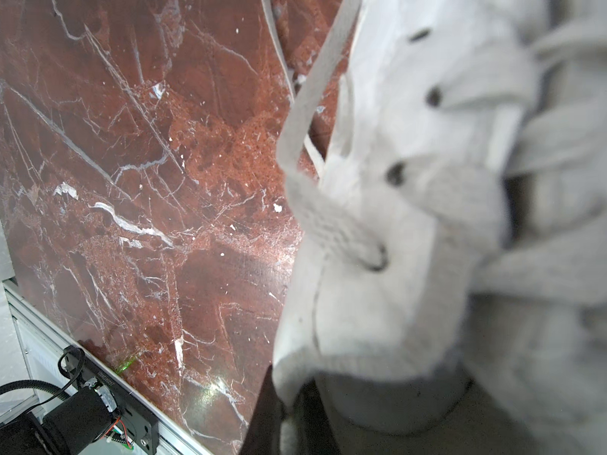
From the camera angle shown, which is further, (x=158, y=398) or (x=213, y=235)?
(x=158, y=398)

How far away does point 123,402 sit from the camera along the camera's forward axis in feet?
1.088

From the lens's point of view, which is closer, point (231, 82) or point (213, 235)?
point (231, 82)

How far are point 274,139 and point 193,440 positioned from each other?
0.337 metres

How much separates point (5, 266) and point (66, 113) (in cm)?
42.4

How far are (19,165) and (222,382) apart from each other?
1.190ft

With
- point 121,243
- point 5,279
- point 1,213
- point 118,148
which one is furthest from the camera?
point 5,279

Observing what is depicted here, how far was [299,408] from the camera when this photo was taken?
0.074 m

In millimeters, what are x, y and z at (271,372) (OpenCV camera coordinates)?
(-11, 46, 85)

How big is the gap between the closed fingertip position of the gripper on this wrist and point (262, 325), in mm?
114

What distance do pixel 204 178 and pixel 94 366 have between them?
360mm

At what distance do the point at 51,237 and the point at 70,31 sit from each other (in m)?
0.242

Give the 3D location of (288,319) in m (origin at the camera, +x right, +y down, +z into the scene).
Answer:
(-0.005, 0.029, 0.085)

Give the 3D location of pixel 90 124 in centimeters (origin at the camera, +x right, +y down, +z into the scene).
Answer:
(-20.0, -9.0, 22.6)

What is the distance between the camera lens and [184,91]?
0.176 metres

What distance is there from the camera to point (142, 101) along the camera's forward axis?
0.193m

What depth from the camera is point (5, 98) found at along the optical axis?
0.275m

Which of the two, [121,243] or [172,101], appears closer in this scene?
[172,101]

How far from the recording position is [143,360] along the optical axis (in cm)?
29.7

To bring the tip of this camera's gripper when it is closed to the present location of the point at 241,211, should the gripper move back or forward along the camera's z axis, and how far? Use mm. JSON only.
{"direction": "forward", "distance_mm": 89}

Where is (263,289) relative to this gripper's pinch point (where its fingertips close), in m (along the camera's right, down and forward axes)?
(-0.023, -0.007, 0.100)

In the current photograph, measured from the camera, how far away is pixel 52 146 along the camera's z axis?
0.261 meters

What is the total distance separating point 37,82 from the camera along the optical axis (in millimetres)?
242

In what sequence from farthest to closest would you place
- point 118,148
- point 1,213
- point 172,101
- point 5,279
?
1. point 5,279
2. point 1,213
3. point 118,148
4. point 172,101

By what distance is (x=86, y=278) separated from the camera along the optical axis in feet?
0.996

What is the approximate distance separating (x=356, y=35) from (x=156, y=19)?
142 millimetres

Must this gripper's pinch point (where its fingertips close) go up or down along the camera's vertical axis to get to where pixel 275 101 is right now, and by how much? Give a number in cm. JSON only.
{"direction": "up", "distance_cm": 12.1}
